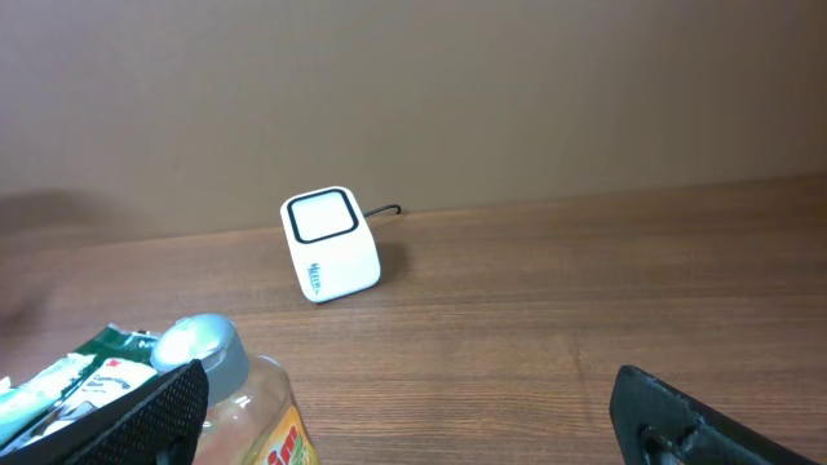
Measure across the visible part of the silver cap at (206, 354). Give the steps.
Physical size ≈ 3.5 cm
Edges: (169, 329), (244, 380)
Size in pixels = √((244 - 169)² + (380 - 329)²) = 91 px
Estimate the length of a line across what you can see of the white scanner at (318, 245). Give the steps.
Physical size ≈ 8.9 cm
Edges: (290, 254), (370, 231)
Size in pixels = √((370 - 290)² + (254 - 231)²) = 83 px
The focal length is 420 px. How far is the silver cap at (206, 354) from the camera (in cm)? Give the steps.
Distance = focal length × physical size / size in pixels = 420 × 3.5 / 91 = 16.2 cm
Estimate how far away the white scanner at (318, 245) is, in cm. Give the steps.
Distance = focal length × physical size / size in pixels = 420 × 8.9 / 83 = 45.0 cm
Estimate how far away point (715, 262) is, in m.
0.413
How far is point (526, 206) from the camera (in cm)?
59.3
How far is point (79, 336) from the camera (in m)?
0.475
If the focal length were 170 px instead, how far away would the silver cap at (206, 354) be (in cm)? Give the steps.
Distance = focal length × physical size / size in pixels = 170 × 3.5 / 91 = 6.5 cm
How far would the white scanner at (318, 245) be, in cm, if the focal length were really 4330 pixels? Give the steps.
Distance = focal length × physical size / size in pixels = 4330 × 8.9 / 83 = 464.3 cm
